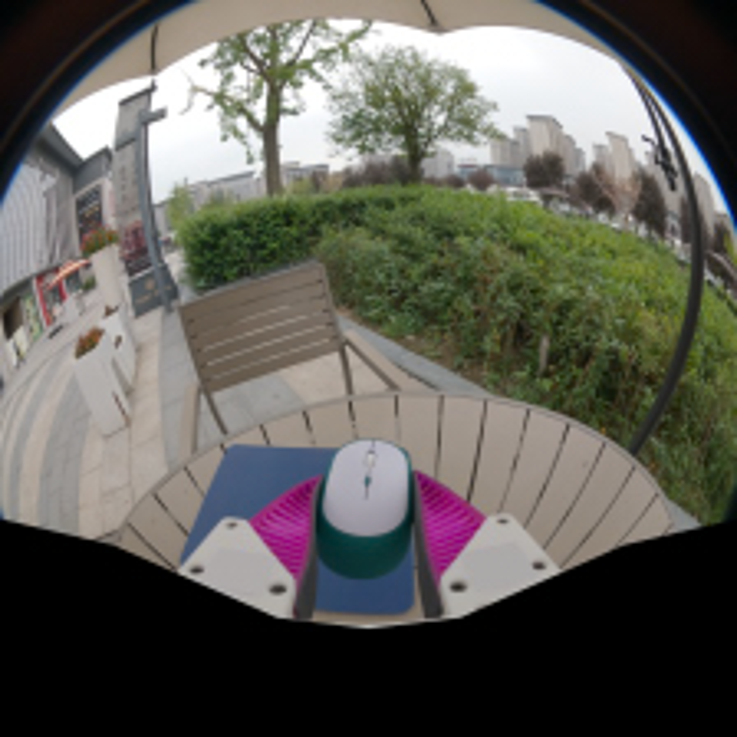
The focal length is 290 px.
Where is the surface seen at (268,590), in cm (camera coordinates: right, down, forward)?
(-2.8, 6.3, 5.8)

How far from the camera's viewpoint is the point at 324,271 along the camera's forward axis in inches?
33.34

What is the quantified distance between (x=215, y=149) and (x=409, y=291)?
444.8 cm

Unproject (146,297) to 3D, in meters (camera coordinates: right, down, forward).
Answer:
(-3.616, -1.132, 3.511)

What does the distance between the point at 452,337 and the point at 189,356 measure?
214.8 centimetres

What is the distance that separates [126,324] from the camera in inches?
98.19

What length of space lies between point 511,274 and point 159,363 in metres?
2.90

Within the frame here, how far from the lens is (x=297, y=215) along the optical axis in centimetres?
284.7

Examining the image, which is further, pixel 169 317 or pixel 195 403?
pixel 169 317

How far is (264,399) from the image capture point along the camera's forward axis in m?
1.60

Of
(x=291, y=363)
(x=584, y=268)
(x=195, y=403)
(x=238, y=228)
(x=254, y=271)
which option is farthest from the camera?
(x=254, y=271)

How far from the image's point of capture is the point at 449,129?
4.12m

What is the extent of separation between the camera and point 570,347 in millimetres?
1170

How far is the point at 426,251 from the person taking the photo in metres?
2.07

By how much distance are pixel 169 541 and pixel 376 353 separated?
0.66 metres

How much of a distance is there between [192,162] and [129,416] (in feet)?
14.04

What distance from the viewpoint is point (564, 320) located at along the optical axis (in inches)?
47.23

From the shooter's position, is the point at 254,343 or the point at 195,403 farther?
the point at 254,343

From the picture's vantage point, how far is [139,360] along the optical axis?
2.33 metres

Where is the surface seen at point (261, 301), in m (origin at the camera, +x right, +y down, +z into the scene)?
(-0.313, -0.194, 0.786)

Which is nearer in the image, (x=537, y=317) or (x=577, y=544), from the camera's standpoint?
(x=577, y=544)

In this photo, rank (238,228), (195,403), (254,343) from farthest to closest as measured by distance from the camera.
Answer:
(238,228), (254,343), (195,403)

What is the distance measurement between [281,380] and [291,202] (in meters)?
2.19
